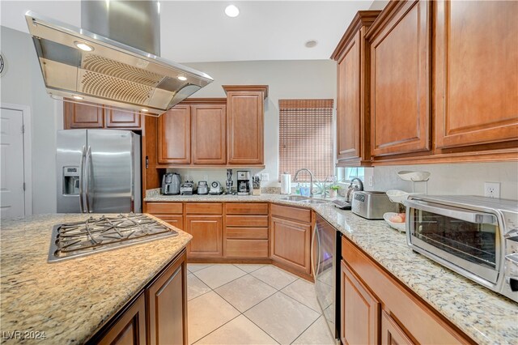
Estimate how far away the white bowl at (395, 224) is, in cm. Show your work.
Edges: (387, 212), (405, 232)
Real span ≈ 16.2 cm
Apparent span = √((405 - 387)² + (232 - 212)²) = 27 px
Focal length ≈ 200 px
Distance from the camera = focal length × real span / apparent span = 200 × 16.2 / 27 = 120.0 cm
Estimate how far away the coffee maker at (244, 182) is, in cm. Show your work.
Edges: (244, 170), (244, 195)
Real span ≈ 36.7 cm
Apparent span = 195 - 170 = 25 px
Distance from the camera = focal length × real span / apparent span = 200 × 36.7 / 25 = 293.6 cm
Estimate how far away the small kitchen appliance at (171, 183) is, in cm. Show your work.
Edges: (171, 172), (171, 195)
Real span ≈ 33.6 cm
Apparent span = 195 - 172 = 23 px
Distance from the camera = focal length × real span / apparent span = 200 × 33.6 / 23 = 292.2 cm
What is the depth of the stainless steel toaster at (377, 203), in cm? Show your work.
Edges: (351, 205), (397, 206)
Real span ≈ 34.4 cm
Apparent span = √((397 - 351)² + (206 - 205)²) = 46 px
Distance from the camera = focal length × real span / apparent span = 200 × 34.4 / 46 = 149.6 cm
